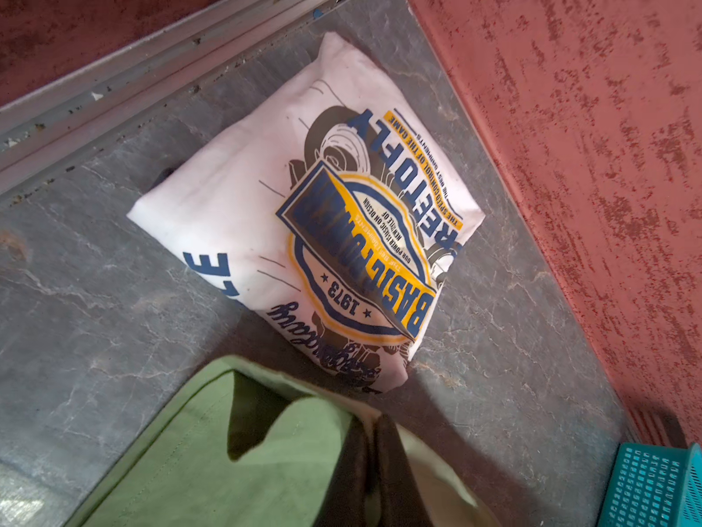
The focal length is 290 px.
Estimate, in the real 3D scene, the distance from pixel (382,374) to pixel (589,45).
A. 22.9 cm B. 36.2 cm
B. 36.2 cm
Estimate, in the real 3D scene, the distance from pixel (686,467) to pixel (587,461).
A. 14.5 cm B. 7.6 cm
A. 14.5 cm
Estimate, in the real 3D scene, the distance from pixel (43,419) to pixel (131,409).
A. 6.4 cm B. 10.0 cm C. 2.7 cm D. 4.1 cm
D. 4.1 cm
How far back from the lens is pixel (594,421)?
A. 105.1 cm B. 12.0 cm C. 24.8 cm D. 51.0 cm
D. 51.0 cm
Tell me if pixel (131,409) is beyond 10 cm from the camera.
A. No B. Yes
B. Yes
